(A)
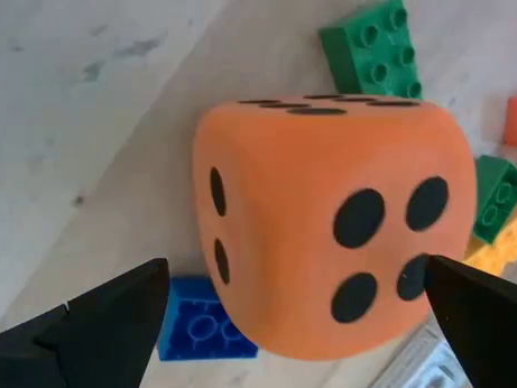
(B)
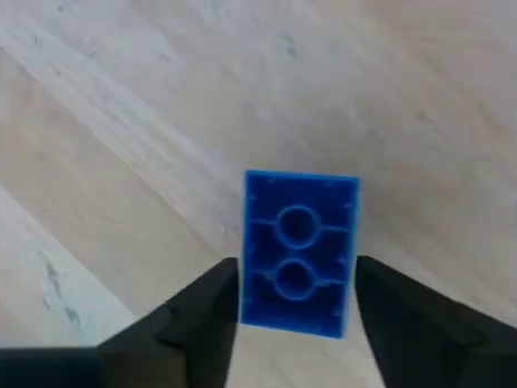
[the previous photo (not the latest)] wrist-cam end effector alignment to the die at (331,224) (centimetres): 0.8 to the right, then 1.8 up
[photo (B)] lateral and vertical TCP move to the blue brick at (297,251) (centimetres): 0.0 to the right, then 0.9 up
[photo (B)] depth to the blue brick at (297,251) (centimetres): 10.1
